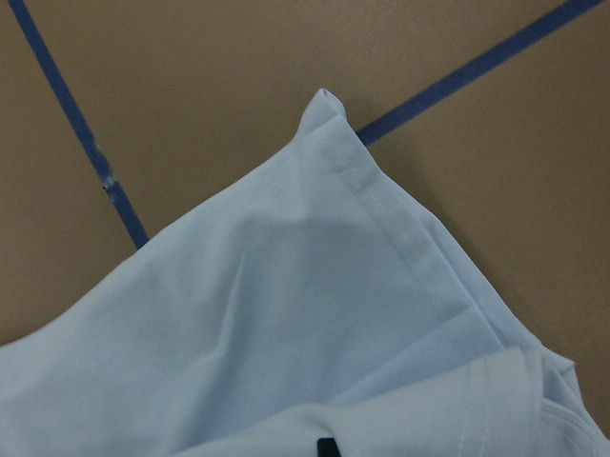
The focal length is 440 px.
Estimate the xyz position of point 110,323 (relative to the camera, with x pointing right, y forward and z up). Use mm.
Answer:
(-115, 258, -56)

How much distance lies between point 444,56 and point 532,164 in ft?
0.240

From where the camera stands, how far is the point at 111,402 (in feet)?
0.850

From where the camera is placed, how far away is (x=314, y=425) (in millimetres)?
187

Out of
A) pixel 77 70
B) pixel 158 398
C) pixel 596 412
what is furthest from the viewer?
pixel 77 70

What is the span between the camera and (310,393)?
0.237m

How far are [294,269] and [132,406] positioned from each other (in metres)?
0.126

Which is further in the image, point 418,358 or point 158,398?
point 158,398

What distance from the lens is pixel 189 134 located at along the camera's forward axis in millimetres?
263

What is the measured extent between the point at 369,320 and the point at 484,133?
0.377ft

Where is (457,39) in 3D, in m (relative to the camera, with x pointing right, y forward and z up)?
(0.081, 0.235, 0.100)

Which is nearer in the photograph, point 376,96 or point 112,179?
point 376,96

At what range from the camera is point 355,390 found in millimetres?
230

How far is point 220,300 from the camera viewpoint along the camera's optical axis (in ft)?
0.808

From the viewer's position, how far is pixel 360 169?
230 mm

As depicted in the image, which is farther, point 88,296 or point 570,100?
point 88,296

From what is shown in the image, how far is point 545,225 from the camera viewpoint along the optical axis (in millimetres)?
224

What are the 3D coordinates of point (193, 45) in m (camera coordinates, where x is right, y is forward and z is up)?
(-0.067, 0.264, 0.109)

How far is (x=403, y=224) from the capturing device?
226mm

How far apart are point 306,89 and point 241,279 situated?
0.372 feet

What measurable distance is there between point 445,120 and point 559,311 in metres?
0.114

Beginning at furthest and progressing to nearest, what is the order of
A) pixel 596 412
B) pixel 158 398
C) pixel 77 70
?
1. pixel 77 70
2. pixel 158 398
3. pixel 596 412

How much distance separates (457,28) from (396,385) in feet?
0.626
